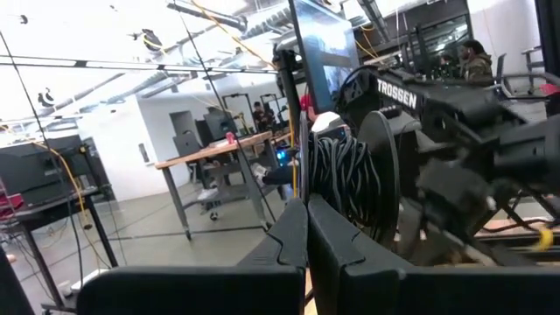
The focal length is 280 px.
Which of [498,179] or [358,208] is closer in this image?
[358,208]

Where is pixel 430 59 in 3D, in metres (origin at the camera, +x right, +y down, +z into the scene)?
(2.603, -1.772, 4.962)

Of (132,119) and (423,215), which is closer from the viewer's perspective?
(423,215)

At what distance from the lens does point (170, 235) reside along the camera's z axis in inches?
140.08

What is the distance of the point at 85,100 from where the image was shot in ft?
17.57

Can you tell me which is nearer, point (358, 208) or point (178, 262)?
point (358, 208)

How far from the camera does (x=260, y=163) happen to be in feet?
11.11

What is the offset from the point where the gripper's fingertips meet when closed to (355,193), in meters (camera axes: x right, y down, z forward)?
(0.023, -0.004, 0.019)

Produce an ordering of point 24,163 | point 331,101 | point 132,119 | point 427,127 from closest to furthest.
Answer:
1. point 427,127
2. point 331,101
3. point 24,163
4. point 132,119

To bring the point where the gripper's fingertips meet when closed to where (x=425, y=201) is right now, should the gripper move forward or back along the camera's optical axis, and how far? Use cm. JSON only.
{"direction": "forward", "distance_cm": 21.4}

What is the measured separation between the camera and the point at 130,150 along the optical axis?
221.94 inches

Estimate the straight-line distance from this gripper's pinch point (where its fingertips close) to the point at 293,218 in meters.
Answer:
0.03

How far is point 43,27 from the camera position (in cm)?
321.5

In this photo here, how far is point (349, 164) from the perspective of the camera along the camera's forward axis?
13.0cm

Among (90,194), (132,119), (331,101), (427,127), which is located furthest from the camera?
(132,119)

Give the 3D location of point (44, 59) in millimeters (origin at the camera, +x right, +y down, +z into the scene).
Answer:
(-2404, -1015, 2832)

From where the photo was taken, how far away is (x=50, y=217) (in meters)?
2.24

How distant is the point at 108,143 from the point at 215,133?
322.2 centimetres

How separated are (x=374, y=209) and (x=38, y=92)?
6476 millimetres

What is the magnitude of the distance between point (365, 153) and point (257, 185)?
9.080 ft

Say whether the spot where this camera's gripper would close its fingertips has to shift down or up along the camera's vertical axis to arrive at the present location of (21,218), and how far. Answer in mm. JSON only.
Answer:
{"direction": "down", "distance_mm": 413}

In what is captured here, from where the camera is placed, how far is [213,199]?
3.39 meters

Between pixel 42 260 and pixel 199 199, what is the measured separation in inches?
60.13

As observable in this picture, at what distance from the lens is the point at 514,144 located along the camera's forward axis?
286mm

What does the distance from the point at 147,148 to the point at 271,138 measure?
133.63 inches

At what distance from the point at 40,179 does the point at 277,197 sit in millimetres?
2320

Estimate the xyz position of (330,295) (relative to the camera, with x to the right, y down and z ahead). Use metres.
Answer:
(0.012, 0.035, 0.072)
